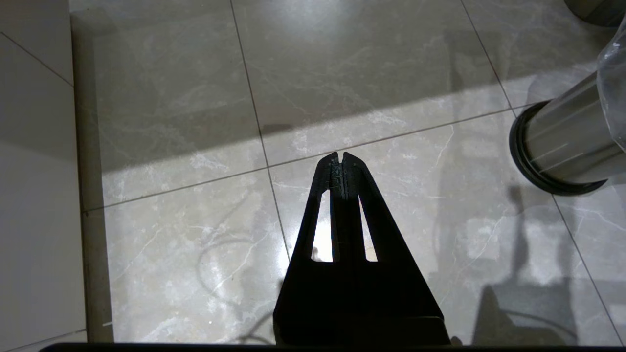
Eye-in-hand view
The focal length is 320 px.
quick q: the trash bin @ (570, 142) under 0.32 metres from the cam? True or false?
False.

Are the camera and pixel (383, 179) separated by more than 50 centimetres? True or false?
True.

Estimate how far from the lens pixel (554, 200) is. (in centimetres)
72.0 centimetres.

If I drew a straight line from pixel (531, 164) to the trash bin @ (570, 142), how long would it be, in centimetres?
11.7 centimetres.

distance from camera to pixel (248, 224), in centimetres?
70.2 centimetres.

